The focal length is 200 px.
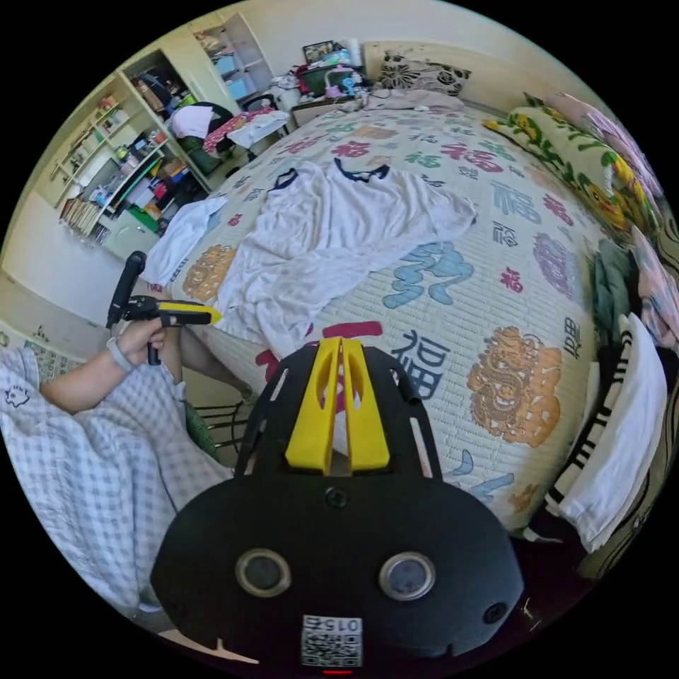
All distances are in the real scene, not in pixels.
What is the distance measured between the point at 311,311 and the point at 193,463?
0.290 metres

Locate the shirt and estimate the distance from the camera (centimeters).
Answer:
[318,233], 35.2 centimeters

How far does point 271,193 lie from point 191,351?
485 millimetres

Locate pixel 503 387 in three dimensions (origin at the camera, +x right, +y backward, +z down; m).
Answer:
(0.229, -0.212, 0.061)

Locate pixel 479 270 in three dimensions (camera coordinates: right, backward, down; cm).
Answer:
(23.3, -26.3, -11.8)

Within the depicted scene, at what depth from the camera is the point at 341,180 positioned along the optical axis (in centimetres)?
39.6

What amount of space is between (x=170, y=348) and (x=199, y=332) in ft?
0.278

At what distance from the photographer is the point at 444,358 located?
24.5 centimetres

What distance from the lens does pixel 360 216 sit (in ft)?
1.131

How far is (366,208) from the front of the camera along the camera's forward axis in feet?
1.141

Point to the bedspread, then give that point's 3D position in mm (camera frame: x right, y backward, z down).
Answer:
(509, 382), at (239, -211, 54)

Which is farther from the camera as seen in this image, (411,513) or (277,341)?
(277,341)

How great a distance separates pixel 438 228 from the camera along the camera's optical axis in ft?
0.983

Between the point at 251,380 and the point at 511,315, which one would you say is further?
the point at 251,380

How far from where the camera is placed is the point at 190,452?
22.2 centimetres

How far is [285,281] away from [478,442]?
0.389 meters

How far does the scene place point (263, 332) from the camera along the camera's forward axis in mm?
318

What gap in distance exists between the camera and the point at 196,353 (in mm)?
483

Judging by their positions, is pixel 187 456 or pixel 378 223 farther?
pixel 378 223
